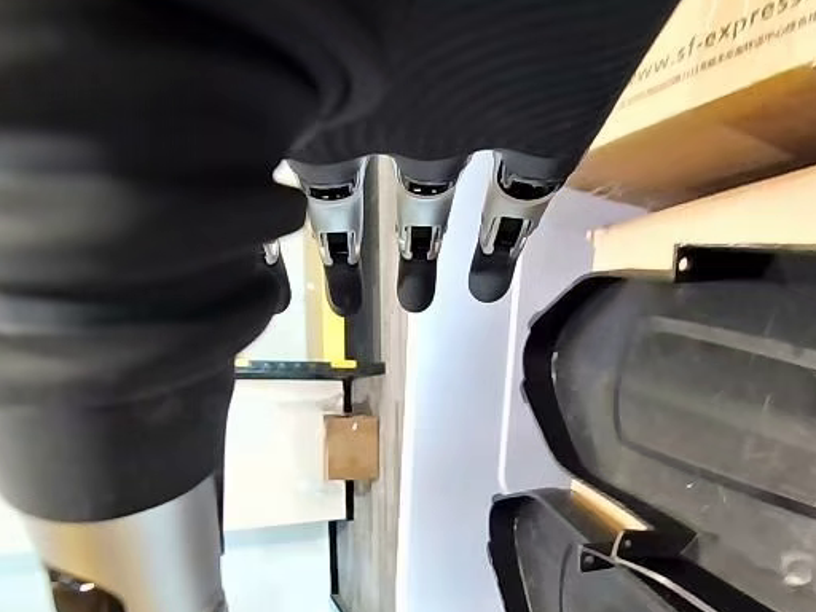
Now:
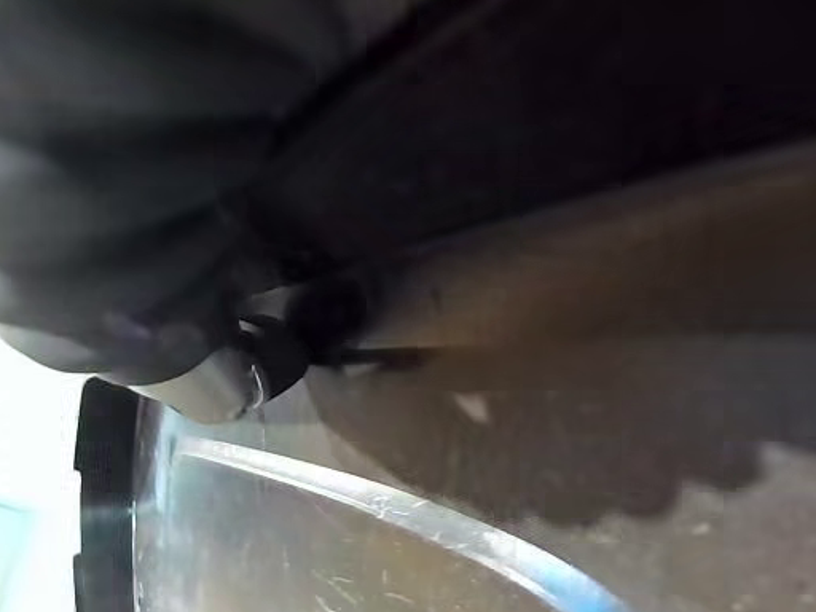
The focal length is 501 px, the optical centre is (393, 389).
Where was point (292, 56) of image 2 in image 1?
on the gripper
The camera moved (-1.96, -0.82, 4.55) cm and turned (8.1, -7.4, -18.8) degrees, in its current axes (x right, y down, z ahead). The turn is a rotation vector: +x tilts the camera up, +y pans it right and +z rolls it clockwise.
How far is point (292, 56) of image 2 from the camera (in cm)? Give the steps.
Same point in image 1: it moves with the camera, so can't triangulate
Depth by eye ≈ 5.5 cm
